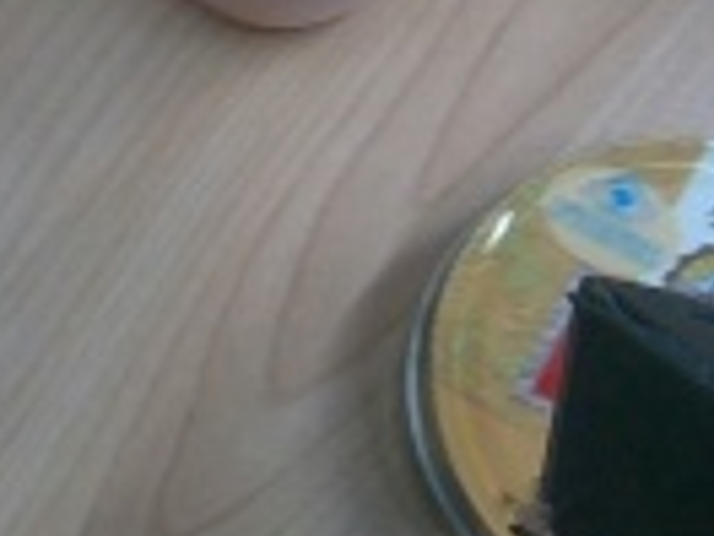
Work out how far the tin at <494, 360> is from the camera's viewpoint.
a: 331 millimetres b: 167 millimetres

b: 167 millimetres

What's the range from the camera to point <592, 127>?
a: 342 millimetres b: 206 millimetres

b: 206 millimetres

What distance is point <511, 305> from the camera at?
a: 321 millimetres b: 170 millimetres

b: 170 millimetres

Point <711, 35> vs point <13, 392>: how much deeper into the scene is the first?
a: 64 millimetres b: 38 millimetres

b: 38 millimetres

What is the depth value of point <170, 533>?
a: 355 millimetres b: 719 millimetres c: 175 millimetres d: 1457 millimetres

c: 175 millimetres

